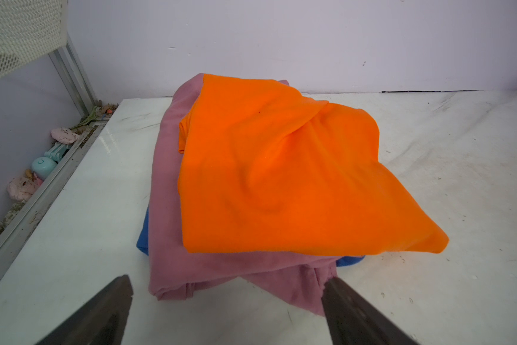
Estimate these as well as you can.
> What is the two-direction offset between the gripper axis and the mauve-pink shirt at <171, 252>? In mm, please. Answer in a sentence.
The alignment correction needed for the mauve-pink shirt at <171, 252> in gripper coordinates is 42 mm left and 23 mm down.
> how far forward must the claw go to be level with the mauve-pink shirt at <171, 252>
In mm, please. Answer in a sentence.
The fingertips would draw level with the mauve-pink shirt at <171, 252> after a forward move of 43 mm.
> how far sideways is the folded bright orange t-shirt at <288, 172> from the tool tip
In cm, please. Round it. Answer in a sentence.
The off-center distance of the folded bright orange t-shirt at <288, 172> from the gripper centerline is 4 cm right.
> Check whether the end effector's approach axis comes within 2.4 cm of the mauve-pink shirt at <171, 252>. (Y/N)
N.
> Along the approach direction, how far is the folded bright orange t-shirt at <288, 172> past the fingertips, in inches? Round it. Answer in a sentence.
Ignoring sideways offset, the folded bright orange t-shirt at <288, 172> is ahead of the fingertips along the approach axis by 3 in.
